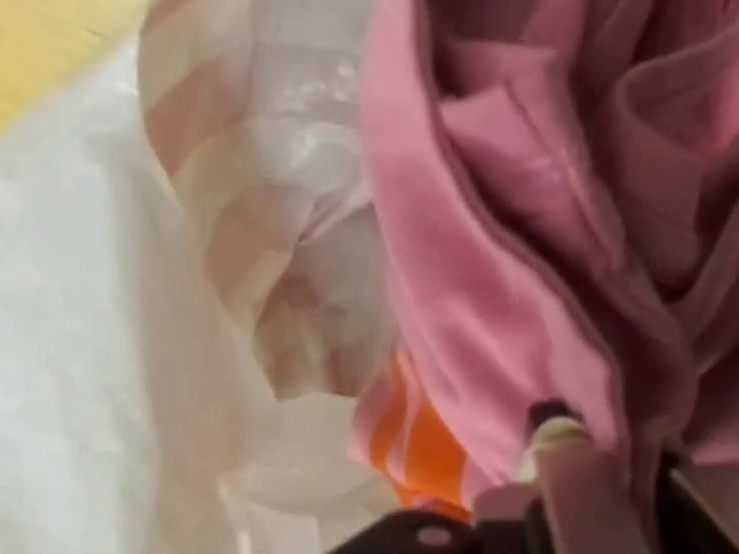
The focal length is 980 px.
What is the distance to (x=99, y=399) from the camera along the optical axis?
238 mm

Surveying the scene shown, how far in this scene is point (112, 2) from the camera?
1.116ft

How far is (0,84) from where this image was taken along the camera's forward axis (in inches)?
15.13

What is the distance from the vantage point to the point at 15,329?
0.243 m

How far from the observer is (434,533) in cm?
11.5

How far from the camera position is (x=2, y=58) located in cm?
37.7
